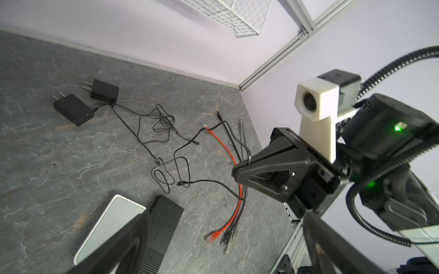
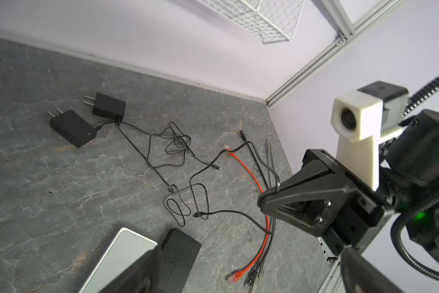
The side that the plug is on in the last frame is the left.
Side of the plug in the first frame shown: left.
